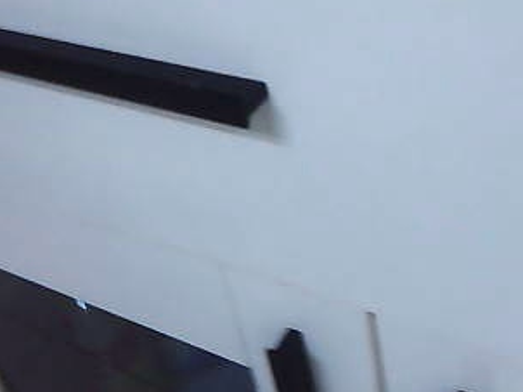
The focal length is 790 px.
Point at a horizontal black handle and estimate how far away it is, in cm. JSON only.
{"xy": [184, 91], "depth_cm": 25.5}
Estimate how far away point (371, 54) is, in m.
0.222
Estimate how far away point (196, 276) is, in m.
0.343
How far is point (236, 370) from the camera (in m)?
0.376
